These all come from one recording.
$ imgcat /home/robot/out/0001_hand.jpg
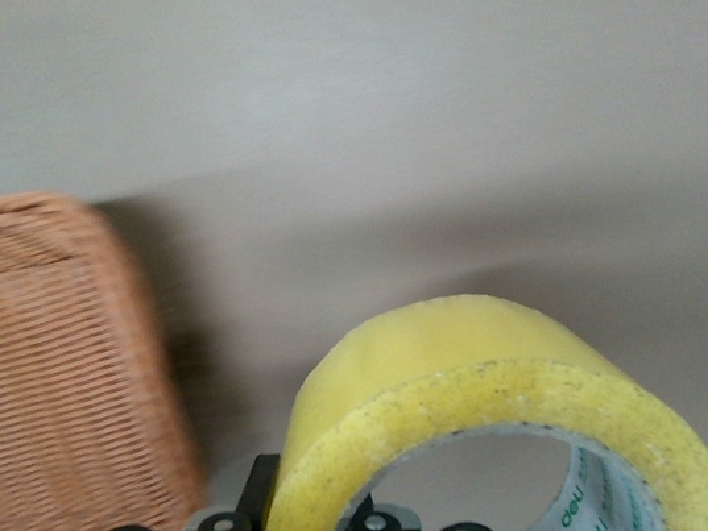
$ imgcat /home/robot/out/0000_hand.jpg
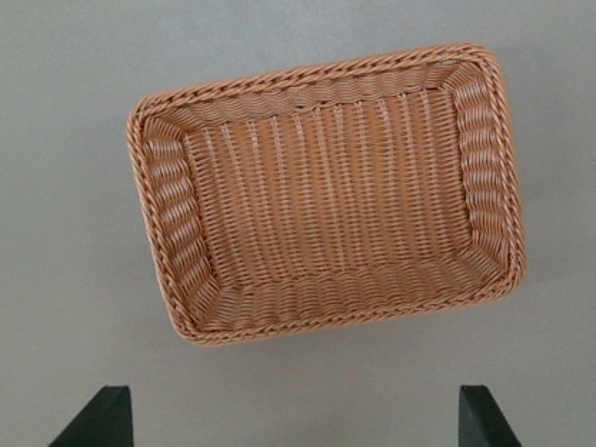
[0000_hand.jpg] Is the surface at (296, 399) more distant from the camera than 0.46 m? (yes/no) yes
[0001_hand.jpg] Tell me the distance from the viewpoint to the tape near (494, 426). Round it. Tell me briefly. Somewhere near 0.11 m.
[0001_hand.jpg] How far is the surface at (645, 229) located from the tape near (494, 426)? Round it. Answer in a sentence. I get 0.20 m.
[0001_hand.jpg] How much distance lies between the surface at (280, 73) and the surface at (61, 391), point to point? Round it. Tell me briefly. Close to 0.23 m.
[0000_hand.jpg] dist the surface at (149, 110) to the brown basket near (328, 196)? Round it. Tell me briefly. About 0.19 m.
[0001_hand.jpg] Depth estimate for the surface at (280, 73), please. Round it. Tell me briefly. Roughly 0.26 m from the viewpoint.
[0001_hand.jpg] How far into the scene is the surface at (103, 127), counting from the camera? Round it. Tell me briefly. 0.27 m.
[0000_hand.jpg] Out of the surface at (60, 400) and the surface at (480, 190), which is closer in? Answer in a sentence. Pretty sure it's the surface at (480, 190).
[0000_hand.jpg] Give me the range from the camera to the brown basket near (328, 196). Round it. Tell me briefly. Around 0.56 m.
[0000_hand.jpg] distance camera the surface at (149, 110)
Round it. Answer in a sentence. I'd estimate 0.50 m.
